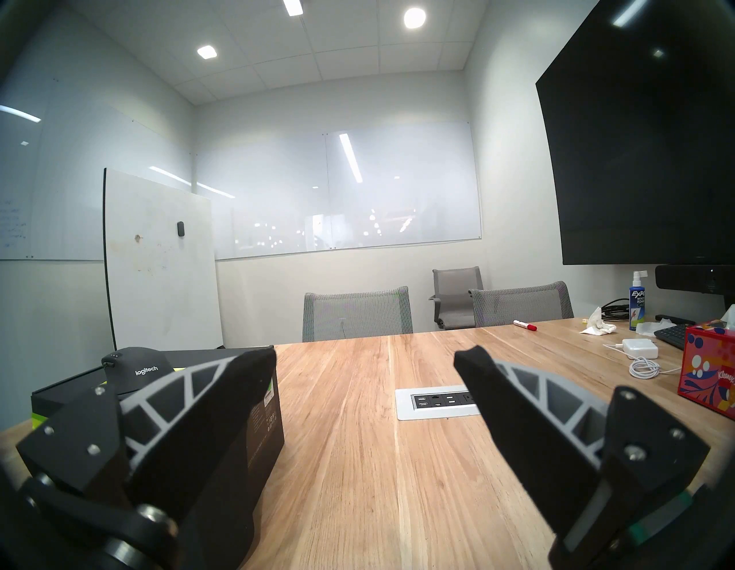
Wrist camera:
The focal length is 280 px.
Input: How far from the camera would you say point <98, 353> is? Use cm. Number only.
Output: 159.3
Input: Where along the depth axis is the mouse at <138, 365>, counting from the camera? Use cm. Number only.
Output: 22.5
Input: Given 60 cm, is point <566, 240> nearer the camera than that? True or false?
Output: false
Input: Distance from camera: which is greater, point <124, 378> or point <279, 96>?
Output: point <279, 96>
Input: How far away from the viewer does point <354, 516> sit? Use cm. Number only.
Output: 25.4
